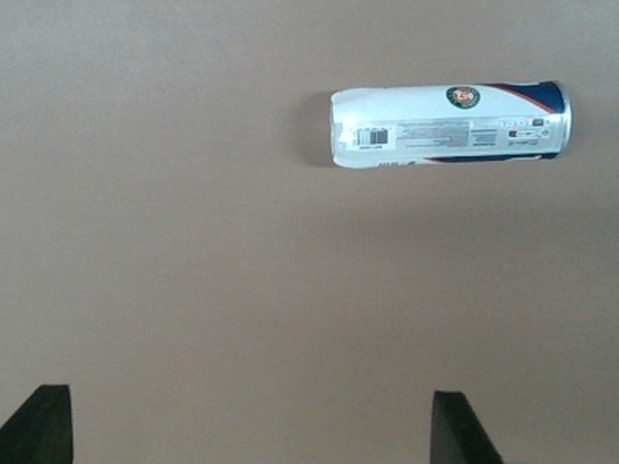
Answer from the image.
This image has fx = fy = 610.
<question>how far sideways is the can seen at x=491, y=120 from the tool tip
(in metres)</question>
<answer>right by 0.188</answer>
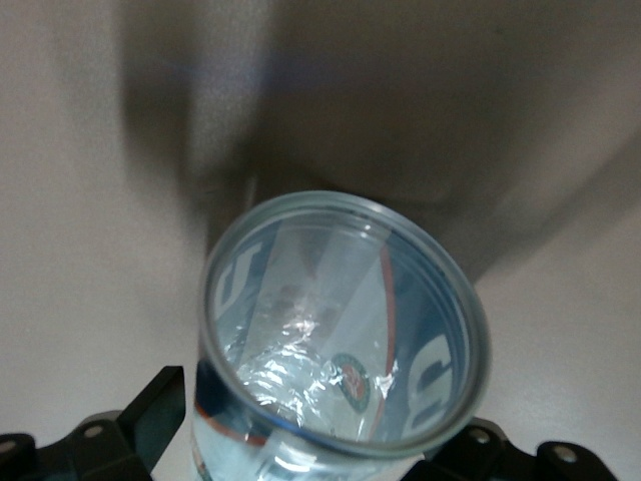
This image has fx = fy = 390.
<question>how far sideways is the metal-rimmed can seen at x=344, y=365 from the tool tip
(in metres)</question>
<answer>right by 0.019</answer>
